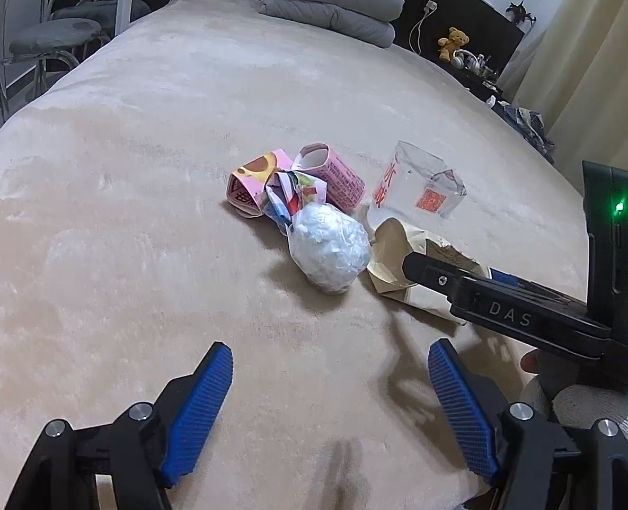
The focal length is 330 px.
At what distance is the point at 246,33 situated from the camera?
69.4 centimetres

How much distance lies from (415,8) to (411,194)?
1.960 m

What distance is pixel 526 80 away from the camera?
5.040ft

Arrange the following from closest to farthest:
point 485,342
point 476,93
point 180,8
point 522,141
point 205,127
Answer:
point 485,342
point 205,127
point 180,8
point 522,141
point 476,93

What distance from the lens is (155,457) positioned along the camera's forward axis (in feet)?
0.202

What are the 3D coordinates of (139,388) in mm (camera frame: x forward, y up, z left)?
(135, -65, 87)

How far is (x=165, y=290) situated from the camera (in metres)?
0.178

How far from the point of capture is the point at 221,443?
5.31 inches

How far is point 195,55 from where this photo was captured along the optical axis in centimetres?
45.8

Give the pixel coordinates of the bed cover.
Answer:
[119,176]

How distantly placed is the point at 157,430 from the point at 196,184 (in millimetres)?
211

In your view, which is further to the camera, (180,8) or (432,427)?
(180,8)

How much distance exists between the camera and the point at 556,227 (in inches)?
19.84

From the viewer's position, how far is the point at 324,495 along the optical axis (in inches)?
5.31

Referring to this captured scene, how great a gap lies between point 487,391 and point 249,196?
7.86 inches

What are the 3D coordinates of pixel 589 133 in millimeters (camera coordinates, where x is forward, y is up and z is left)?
(1142, 640, -1388)

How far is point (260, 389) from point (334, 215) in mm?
107

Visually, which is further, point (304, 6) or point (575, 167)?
point (575, 167)
